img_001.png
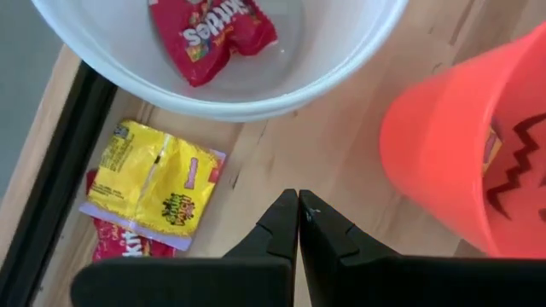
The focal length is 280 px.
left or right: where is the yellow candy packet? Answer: Left
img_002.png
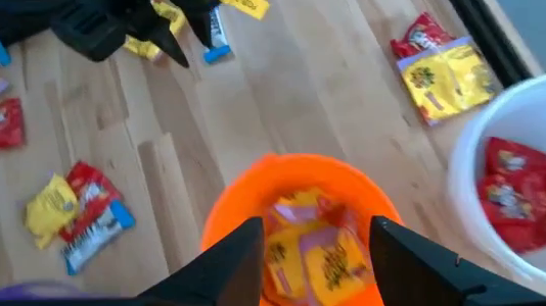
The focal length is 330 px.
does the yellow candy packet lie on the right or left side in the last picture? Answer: Left
